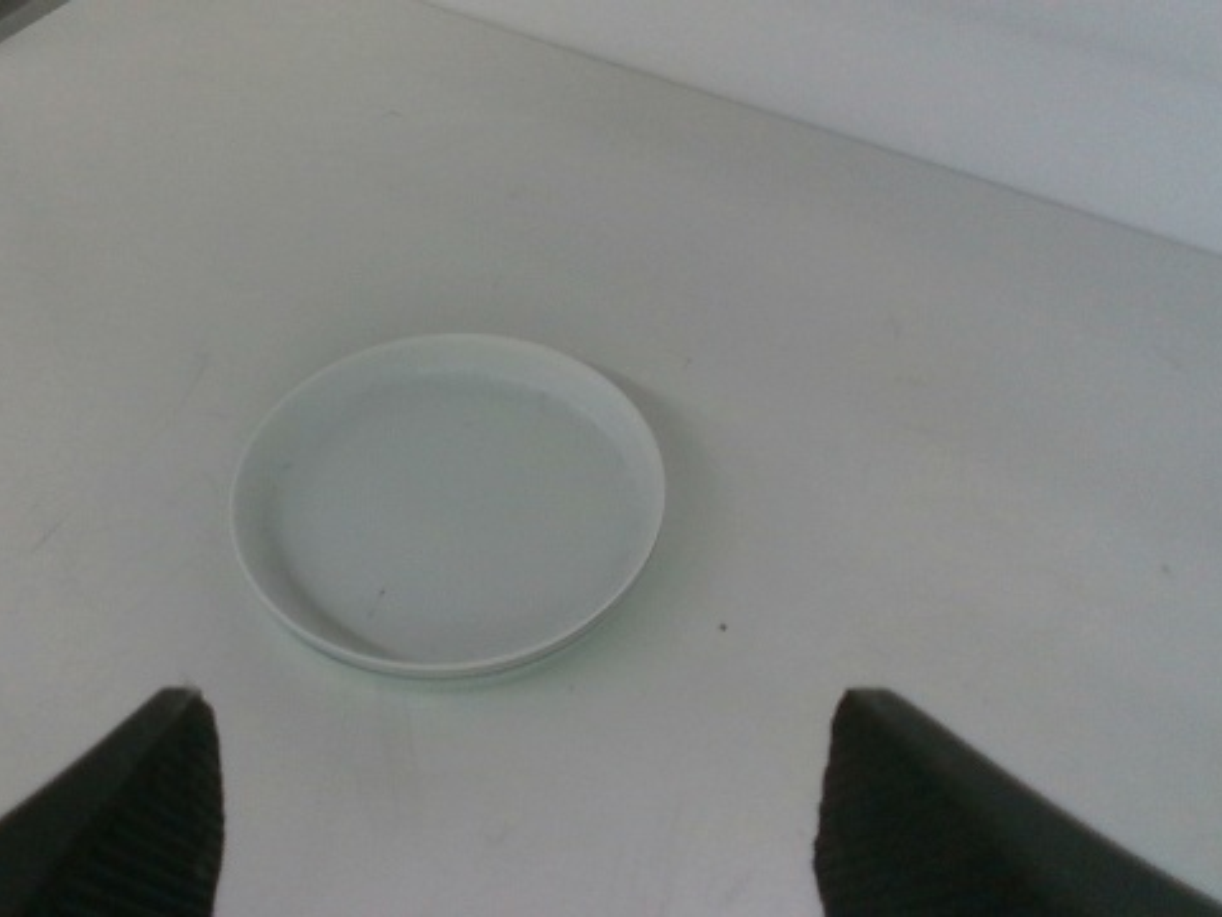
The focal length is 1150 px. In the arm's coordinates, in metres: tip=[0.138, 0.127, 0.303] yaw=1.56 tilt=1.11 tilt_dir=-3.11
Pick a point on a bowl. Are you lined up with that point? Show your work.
Bowl: at (451, 497)
Going straight down, the gripper lands: below the image
Gap right in the image: about -0.035 m
Gap up in the image: about 0.286 m
Image right, in the arm's axes = (cos(yaw), sin(yaw)) = (cos(1.56), sin(1.56)) = (0.011, 1.000)
Image up, in the arm's axes = (-sin(yaw), cos(yaw)) = (-1.000, 0.011)
Move = gap right * image right + gap up * image up = -0.035 * (0.011, 1.000) + 0.286 * (-1.000, 0.011) = (-0.286, -0.032) m
New position = tip + move = (0.138, 0.127) + (-0.286, -0.032) = (-0.148, 0.095) m
Distance to move = sqrt((-0.286)^2 + (-0.032)^2) = 0.288 m
Lined up (within 0.02 m)? 0.288 >= 0.02, so no
